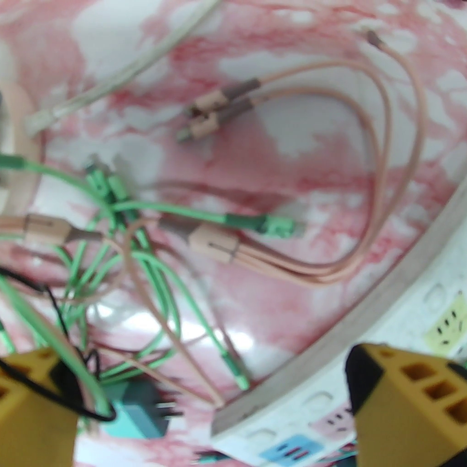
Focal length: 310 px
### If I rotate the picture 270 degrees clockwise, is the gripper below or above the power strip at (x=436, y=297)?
Below

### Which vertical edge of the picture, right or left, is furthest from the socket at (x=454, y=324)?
Left

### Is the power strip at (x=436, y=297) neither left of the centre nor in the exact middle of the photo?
Yes

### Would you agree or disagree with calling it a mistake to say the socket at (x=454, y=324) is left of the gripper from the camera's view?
Agree

